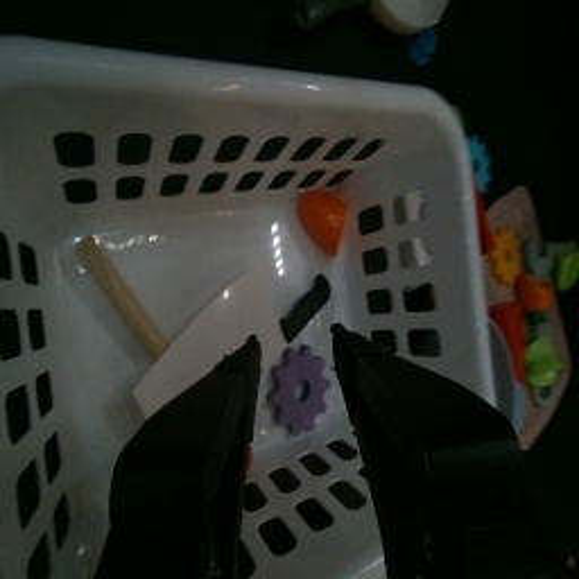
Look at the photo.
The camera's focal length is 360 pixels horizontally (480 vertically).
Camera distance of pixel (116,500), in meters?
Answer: 0.069 m from the camera.
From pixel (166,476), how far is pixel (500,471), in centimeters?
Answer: Best guess: 6.7 cm.
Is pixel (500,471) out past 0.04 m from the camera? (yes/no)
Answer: yes
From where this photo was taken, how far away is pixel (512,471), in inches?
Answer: About 2.8 in.
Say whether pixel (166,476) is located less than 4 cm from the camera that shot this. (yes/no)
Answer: no
